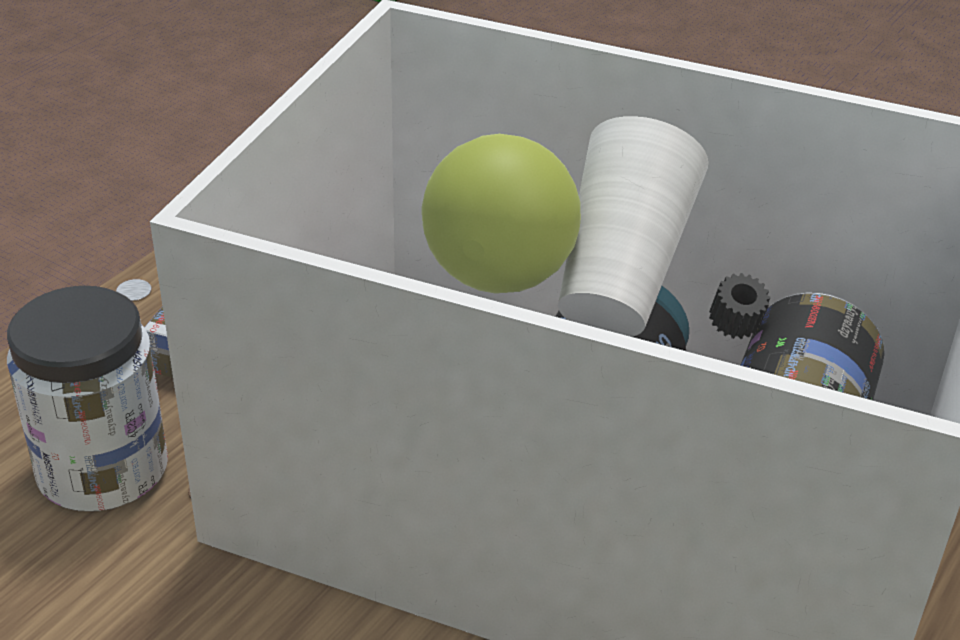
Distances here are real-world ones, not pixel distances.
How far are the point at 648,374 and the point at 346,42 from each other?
0.313 meters

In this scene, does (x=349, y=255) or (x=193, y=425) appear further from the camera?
(x=349, y=255)

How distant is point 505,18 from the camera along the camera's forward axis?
10.770 feet

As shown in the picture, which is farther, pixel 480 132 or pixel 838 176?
pixel 480 132

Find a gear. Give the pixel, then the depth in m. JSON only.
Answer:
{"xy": [739, 306], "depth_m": 0.760}

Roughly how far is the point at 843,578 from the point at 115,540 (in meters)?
0.408

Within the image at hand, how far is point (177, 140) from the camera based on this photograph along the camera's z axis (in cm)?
281.7

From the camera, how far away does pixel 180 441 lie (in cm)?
85.4

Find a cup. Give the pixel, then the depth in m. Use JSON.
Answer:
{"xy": [629, 221], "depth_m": 0.704}

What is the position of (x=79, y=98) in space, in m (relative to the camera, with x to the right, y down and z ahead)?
(-0.849, -0.470, 2.939)

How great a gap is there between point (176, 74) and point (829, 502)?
2.642 m

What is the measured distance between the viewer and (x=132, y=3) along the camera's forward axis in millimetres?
3295

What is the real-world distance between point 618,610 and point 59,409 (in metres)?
0.318

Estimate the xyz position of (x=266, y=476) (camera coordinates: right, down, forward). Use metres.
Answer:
(-0.112, 0.082, 0.730)

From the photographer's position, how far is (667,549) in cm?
64.8

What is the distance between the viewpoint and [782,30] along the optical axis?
3270 mm

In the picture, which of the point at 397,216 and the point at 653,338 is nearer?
the point at 653,338

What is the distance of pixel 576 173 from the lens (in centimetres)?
85.2

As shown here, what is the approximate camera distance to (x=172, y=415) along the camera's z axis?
87.3cm
